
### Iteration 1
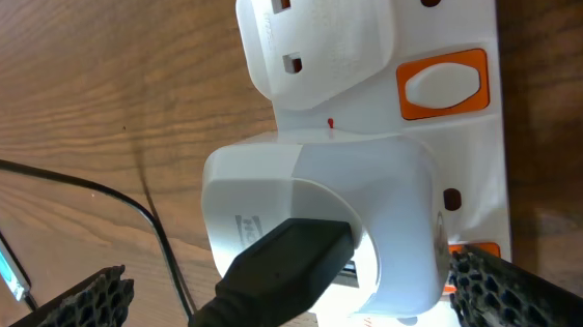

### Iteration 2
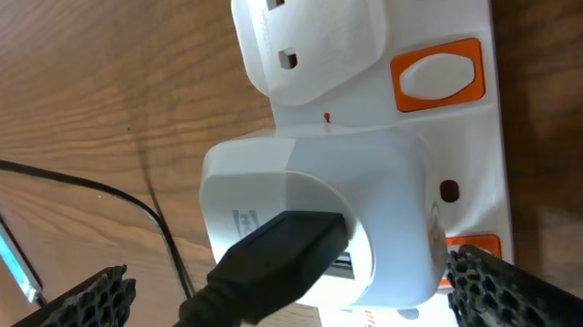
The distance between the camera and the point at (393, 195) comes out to 0.072 m.
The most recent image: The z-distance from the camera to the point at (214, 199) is 0.096 m.

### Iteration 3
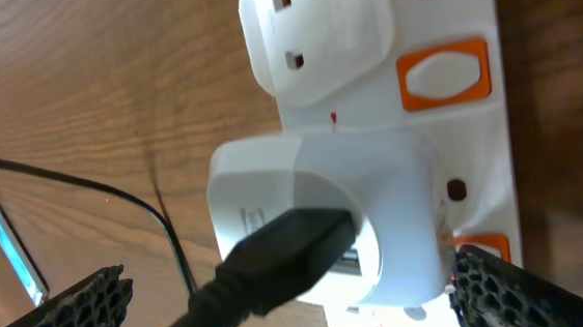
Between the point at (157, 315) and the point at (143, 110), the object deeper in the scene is the point at (157, 315).
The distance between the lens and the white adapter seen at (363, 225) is 0.073 m.
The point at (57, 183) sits 0.309 m from the camera.
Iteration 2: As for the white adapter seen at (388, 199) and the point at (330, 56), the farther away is the point at (330, 56).
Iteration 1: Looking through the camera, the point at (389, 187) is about 0.073 m away.
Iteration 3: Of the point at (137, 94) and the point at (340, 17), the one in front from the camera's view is the point at (340, 17).
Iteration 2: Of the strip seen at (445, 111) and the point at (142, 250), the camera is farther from the point at (142, 250).
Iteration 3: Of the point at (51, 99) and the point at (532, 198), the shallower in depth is the point at (532, 198).
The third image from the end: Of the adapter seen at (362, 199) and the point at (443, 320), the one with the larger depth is the point at (443, 320).
